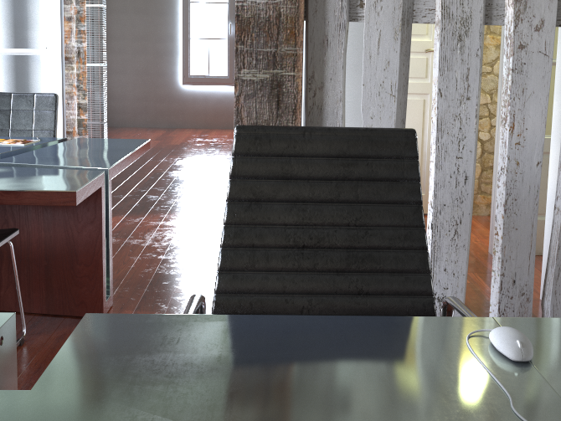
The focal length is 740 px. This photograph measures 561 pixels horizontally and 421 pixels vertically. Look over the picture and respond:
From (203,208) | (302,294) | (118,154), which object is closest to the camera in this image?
(302,294)

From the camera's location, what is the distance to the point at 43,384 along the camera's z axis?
103 centimetres

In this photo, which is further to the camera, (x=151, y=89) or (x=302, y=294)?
(x=151, y=89)

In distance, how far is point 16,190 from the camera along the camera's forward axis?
2.81 meters

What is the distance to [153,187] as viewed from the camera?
259 inches

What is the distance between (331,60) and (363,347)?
3.26 feet

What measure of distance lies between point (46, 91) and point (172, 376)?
442 centimetres

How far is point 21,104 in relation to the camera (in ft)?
15.0

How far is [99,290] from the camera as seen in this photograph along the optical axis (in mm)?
3336

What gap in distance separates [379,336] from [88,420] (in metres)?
0.49

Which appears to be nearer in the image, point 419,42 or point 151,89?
point 419,42

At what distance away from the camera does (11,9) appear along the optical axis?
210 inches

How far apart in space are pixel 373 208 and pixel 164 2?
10.3 metres

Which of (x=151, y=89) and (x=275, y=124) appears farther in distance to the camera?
(x=151, y=89)

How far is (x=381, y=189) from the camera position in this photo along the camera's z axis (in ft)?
5.50

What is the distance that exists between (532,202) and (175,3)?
10.1 m

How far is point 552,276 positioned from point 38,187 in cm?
188

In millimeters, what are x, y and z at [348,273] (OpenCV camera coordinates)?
(152, 139, 1662)

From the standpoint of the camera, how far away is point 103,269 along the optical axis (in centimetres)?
332

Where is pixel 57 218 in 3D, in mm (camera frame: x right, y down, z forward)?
(-981, 35, 3300)

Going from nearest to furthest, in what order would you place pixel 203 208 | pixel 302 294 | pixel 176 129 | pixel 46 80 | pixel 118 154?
1. pixel 302 294
2. pixel 118 154
3. pixel 46 80
4. pixel 203 208
5. pixel 176 129

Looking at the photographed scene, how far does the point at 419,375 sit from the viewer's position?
3.53 feet

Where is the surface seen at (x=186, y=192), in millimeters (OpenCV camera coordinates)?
(-807, -161, 6385)
